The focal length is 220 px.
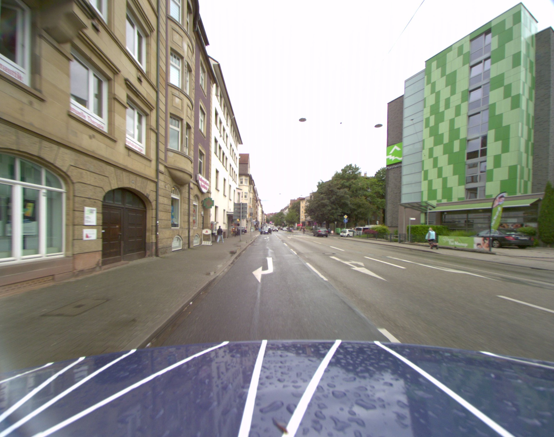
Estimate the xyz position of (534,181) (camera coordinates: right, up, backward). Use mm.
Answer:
(25484, 3624, -23542)

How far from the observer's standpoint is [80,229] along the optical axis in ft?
18.5

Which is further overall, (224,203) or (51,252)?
(224,203)

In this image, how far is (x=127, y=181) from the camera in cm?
771

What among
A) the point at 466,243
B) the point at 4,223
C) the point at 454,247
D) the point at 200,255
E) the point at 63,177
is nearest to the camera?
the point at 4,223

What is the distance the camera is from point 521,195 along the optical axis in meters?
22.4

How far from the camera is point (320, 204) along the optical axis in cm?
5673

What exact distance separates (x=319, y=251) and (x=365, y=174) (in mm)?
71728

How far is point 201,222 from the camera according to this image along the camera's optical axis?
16.4 m

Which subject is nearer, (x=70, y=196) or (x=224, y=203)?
(x=70, y=196)

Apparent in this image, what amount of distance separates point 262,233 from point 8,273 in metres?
43.0

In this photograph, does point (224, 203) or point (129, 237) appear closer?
point (129, 237)

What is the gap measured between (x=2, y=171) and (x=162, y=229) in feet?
19.6

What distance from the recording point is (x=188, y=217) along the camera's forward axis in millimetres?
13507

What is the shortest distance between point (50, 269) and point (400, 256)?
14669 mm

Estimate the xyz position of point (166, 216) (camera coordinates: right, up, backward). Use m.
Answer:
(-5.60, 0.11, -10.72)

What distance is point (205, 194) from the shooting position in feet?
57.6

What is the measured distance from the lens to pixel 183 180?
460 inches

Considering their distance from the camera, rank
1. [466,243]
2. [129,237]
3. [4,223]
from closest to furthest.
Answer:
1. [4,223]
2. [129,237]
3. [466,243]

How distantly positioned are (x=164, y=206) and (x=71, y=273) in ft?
18.2

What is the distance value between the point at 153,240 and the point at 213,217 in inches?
412

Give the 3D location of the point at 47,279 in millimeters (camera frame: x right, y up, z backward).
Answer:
(-5390, -1427, -4741)

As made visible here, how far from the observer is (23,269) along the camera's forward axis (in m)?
4.39
